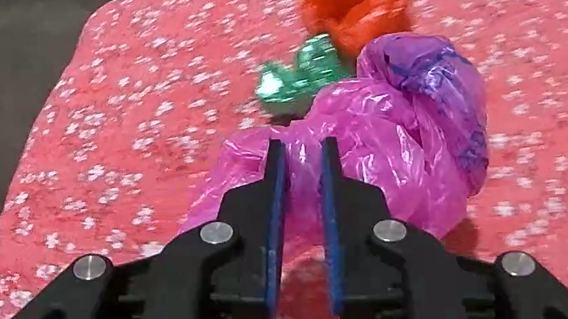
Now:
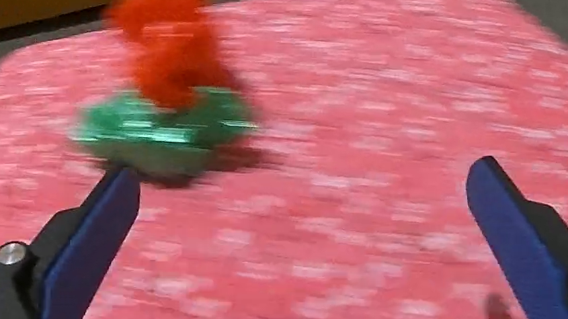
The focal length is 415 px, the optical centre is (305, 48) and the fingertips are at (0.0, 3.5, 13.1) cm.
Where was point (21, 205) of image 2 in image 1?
[176, 166]
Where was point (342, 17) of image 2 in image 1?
out of view
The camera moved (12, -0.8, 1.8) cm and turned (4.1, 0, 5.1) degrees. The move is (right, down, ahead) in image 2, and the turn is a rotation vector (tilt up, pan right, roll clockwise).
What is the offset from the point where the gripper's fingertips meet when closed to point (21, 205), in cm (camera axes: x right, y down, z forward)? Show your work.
Match in image 1: (176, 166)
Lens distortion: too large to triangulate
Depth by eye ≈ 21.1 cm
Right of the camera ≈ -18.7 cm
Down from the camera ≈ 10.3 cm
Offset = (right, down, depth) - fingertips = (-18.7, 10.3, 21.1) - (0.0, 3.5, 13.1) = (-18.7, 6.8, 8.0) cm
Between the fingers? no
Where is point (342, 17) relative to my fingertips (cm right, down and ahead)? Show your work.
Match in image 1: out of view, so can't triangulate
Depth by eye ≈ 37.4 cm
Right of the camera = (x - centre x) · depth / focal length = (342 - 305) · 37.4 / 415 = 3.3 cm
Down from the camera = (y - centre y) · depth / focal length = (17 - 48) · 37.4 / 415 = -2.8 cm
Offset = (right, down, depth) - fingertips = (3.3, -2.8, 37.4) - (0.0, 3.5, 13.1) = (3.3, -6.3, 24.3) cm
Between the fingers? no
